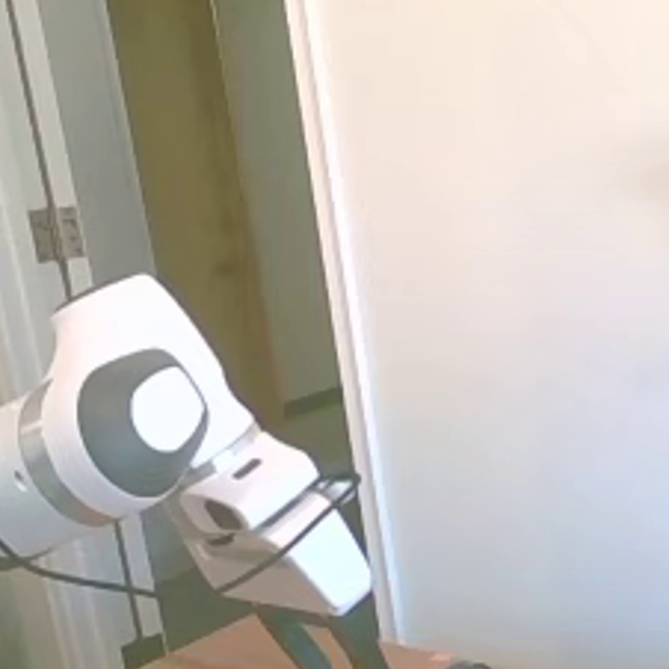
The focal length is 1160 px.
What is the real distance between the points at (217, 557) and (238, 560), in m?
0.037
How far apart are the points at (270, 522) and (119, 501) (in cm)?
10.6
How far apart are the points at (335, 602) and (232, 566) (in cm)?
13.3
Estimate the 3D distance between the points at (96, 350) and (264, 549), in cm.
17.8
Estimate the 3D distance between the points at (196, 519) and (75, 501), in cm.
10.9
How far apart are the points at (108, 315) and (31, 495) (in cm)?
12.6
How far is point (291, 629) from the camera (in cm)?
89.9
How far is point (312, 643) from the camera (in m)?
0.909
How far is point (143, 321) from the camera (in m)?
0.749
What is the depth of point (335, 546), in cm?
76.4
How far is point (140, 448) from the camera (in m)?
0.684
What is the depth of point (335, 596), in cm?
76.1
